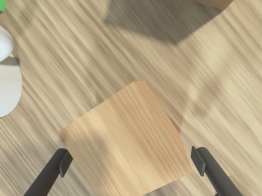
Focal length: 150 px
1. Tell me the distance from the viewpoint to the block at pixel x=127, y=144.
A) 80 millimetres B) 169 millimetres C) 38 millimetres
A
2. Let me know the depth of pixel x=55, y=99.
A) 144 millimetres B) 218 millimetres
A
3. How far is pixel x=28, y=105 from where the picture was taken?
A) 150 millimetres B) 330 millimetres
A
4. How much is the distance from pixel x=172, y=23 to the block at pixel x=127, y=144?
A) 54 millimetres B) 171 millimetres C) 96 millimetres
C
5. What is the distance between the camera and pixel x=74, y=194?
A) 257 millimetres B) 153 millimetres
B
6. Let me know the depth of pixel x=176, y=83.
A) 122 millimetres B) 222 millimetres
A
